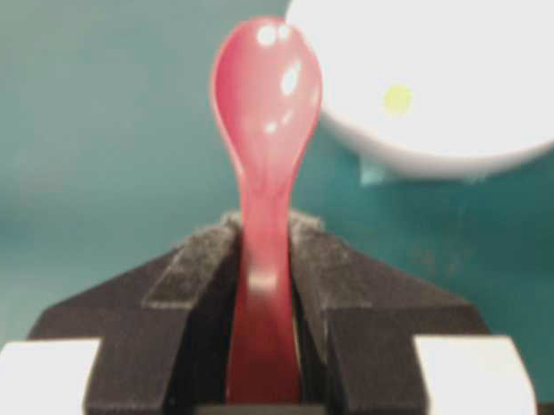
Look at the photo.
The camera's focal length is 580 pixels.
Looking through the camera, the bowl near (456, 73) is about 0.33 metres away.
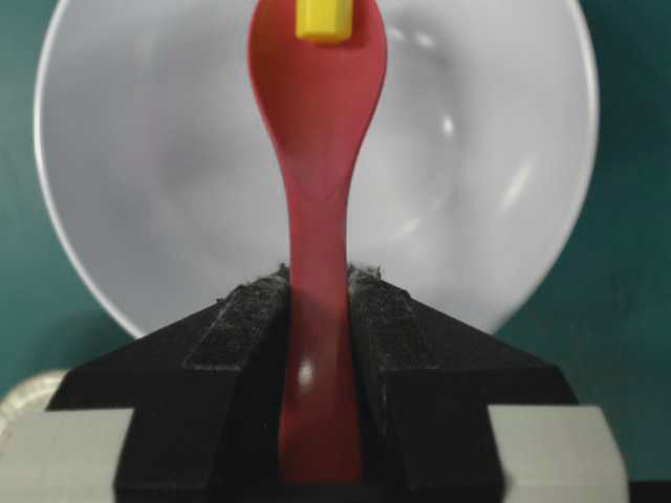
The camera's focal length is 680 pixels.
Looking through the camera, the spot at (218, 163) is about 0.24 metres away.
